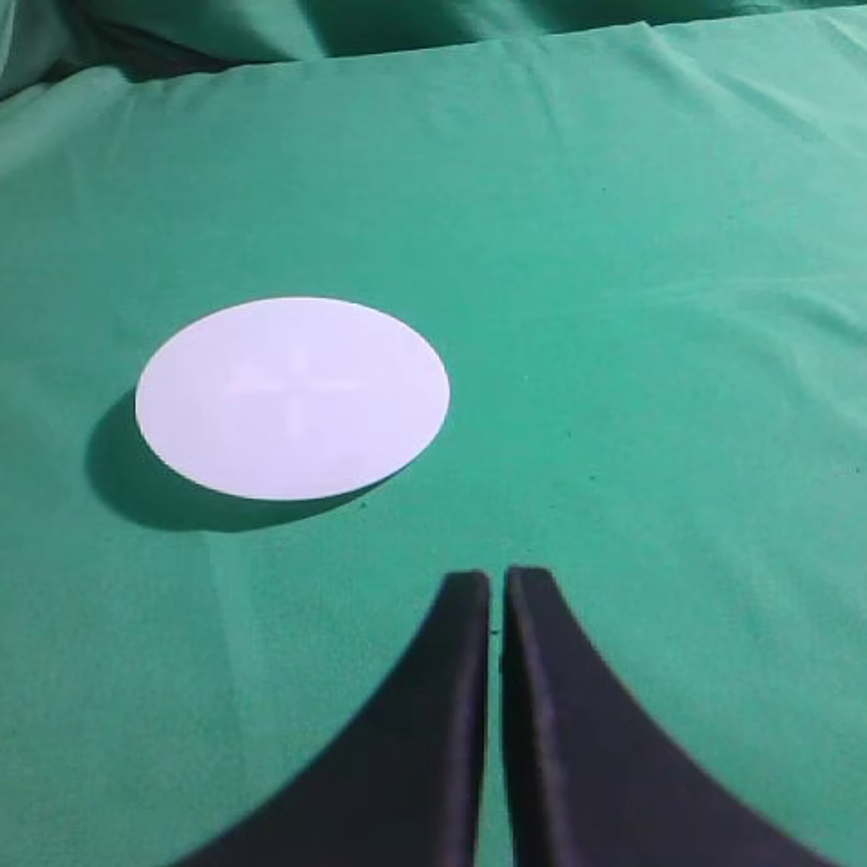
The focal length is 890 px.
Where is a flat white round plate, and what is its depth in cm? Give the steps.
Location: (295, 400)
Edges: (136, 398), (448, 398)
Span in pixels = 448 - 136 = 312 px
Real span ≈ 11.9 cm
Distance = focal length * real span / span in pixels = 890 * 11.9 / 312 = 33.9 cm
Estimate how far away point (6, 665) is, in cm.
26.8
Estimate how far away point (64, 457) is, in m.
0.337
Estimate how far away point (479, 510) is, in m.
0.304
